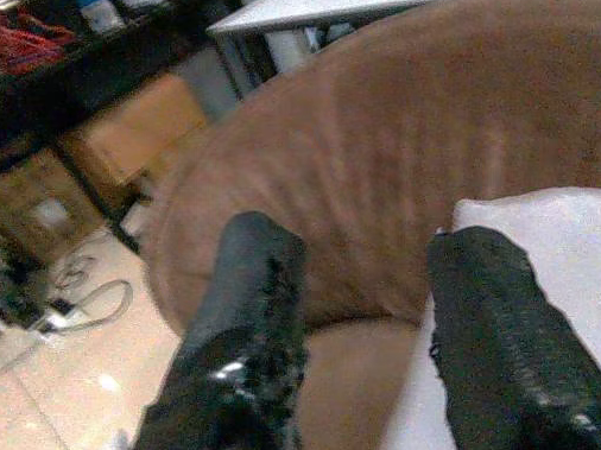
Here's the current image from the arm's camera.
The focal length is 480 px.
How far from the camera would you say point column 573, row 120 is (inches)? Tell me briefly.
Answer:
Relative to the camera, point column 573, row 120 sits at a depth of 15.5 in.
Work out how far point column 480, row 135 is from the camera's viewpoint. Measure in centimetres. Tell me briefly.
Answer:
From the lens, point column 480, row 135 is about 46.4 cm away.
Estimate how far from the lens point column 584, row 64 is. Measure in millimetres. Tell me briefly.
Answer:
Point column 584, row 64 appears at a camera distance of 385 mm.
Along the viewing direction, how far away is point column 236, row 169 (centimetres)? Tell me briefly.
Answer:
Measured from the camera, point column 236, row 169 is 62.3 cm away.
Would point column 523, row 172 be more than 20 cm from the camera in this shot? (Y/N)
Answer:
Y.
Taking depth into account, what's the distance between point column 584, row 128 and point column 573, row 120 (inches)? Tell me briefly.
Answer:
Taking depth into account, point column 584, row 128 and point column 573, row 120 are 0.5 in apart.
